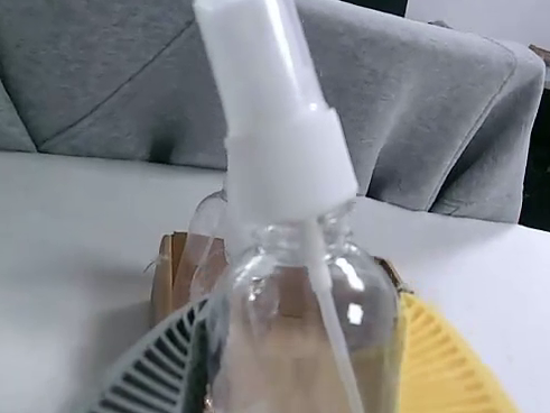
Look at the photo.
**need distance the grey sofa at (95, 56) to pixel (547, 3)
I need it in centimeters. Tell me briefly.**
As the crow flies, the grey sofa at (95, 56) to pixel (547, 3) is 270.1 cm.

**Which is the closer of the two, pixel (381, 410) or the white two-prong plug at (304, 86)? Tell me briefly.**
I can't see the white two-prong plug here.

